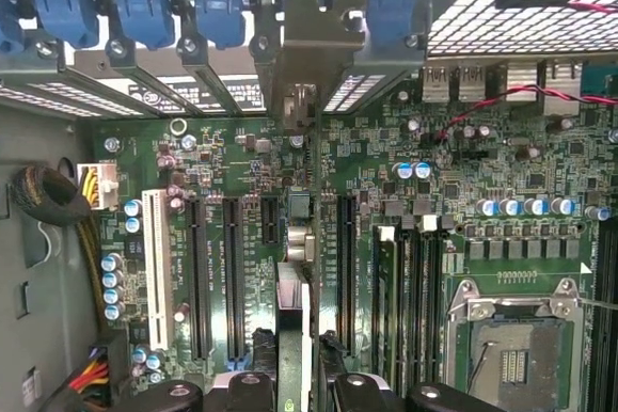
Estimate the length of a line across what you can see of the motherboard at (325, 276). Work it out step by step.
Actual size ≈ 27.1 cm
Opposite edges: (105, 293), (595, 257)
Size in pixels = sqrt((595 - 105)^2 + (293 - 257)^2) = 491 px
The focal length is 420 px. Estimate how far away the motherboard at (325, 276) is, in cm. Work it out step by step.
Depth = focal length * actual size / size in pixels = 420 * 27.1 / 491 = 23.2 cm
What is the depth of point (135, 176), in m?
0.23
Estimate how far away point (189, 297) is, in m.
0.23
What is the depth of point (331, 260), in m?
0.23
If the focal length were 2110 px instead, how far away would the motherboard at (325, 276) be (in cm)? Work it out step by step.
Depth = focal length * actual size / size in pixels = 2110 * 27.1 / 491 = 116.5 cm
